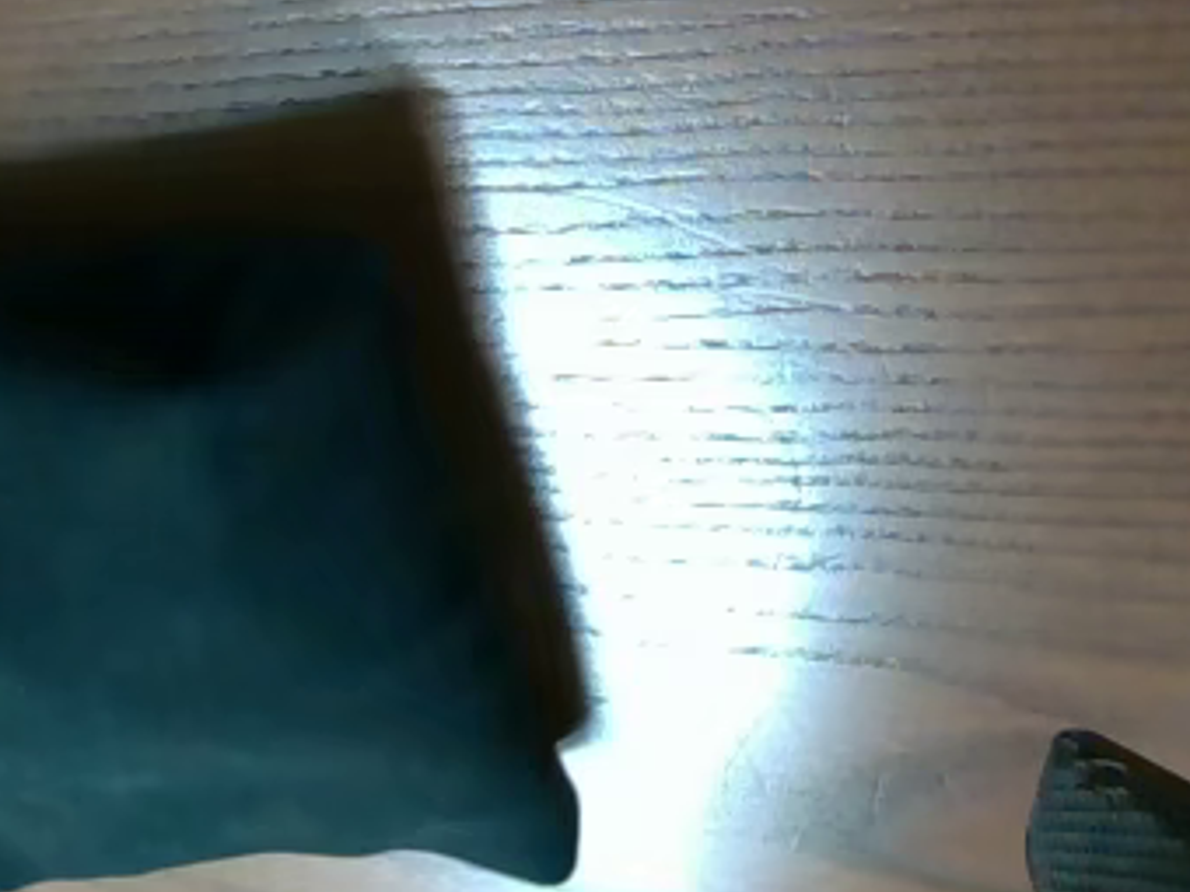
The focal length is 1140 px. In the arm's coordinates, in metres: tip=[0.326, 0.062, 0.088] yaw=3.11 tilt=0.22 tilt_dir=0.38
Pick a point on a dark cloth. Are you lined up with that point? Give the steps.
Dark cloth: pixel (19, 522)
Where the gripper would land: (593, 326)
Gap right in the image ≈ -0.076 m
Gap up in the image ≈ -0.017 m
Image right, in the arm's axes = (cos(yaw), sin(yaw)) = (cos(3.11), sin(3.11)) = (-1.000, 0.032)
Image up, in the arm's axes = (-sin(yaw), cos(yaw)) = (-0.032, -1.000)
Move = gap right · image right + gap up · image up = -0.076 · (-1.000, 0.032) + (-0.017) · (-0.032, -1.000) = (0.077, 0.015) m
Goal = tip + move = (0.326, 0.062) + (0.077, 0.015) = (0.403, 0.077) m
Length of the move = √(0.077² + 0.015²) = 0.078 m
Lined up (within 0.02 m)? 0.078 ≥ 0.02, so no
